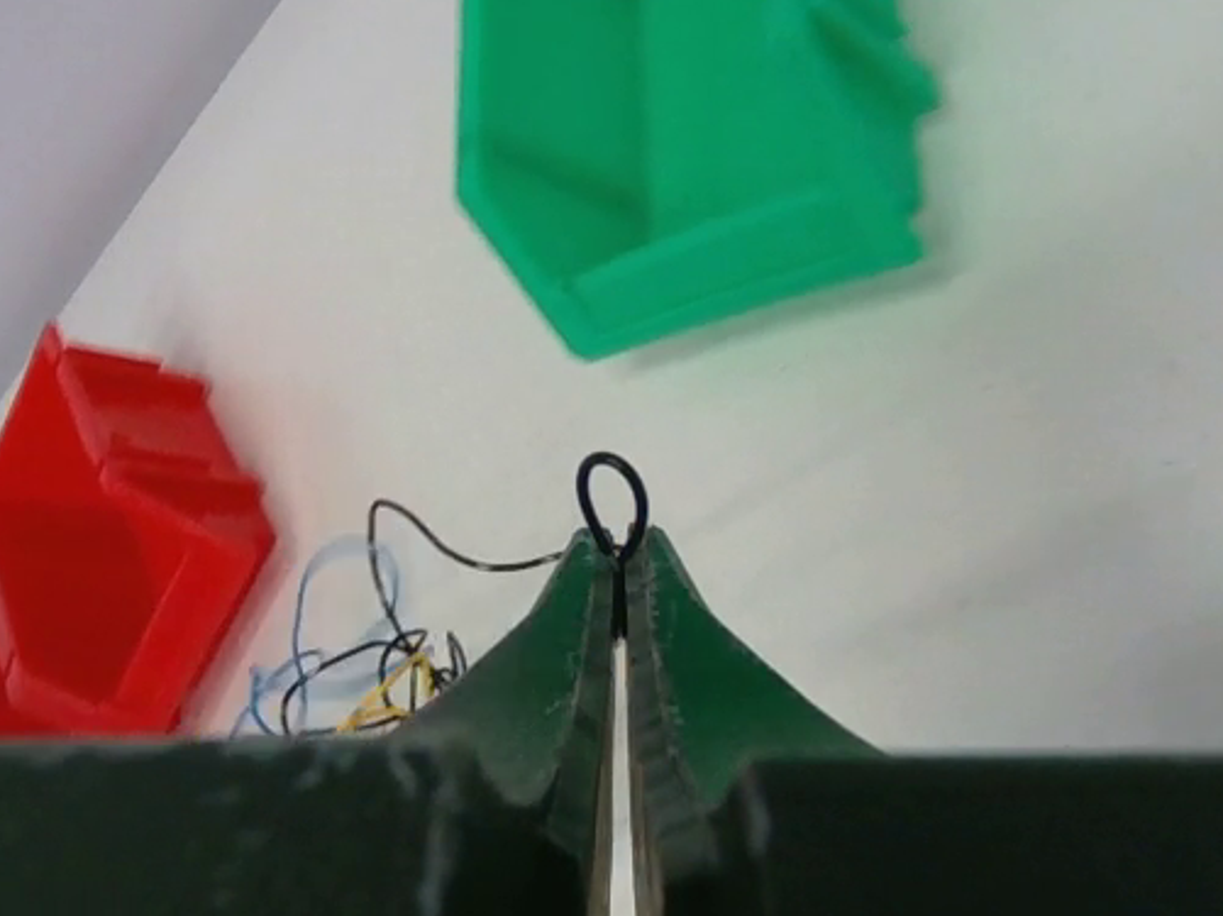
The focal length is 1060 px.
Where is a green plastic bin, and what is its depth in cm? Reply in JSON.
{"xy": [696, 94], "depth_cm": 36.1}
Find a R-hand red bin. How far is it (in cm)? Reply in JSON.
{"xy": [115, 541], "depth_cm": 58.9}
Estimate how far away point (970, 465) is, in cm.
27.4
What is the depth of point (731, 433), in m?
0.33
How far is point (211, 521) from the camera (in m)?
0.47
